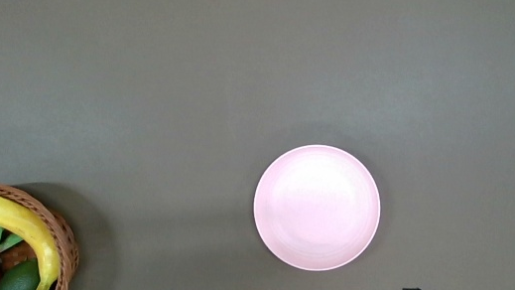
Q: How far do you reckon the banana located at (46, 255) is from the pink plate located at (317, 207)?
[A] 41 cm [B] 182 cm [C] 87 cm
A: A
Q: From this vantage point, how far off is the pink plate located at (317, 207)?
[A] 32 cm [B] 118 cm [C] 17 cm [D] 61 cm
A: D
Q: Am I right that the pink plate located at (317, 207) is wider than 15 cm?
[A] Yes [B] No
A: A
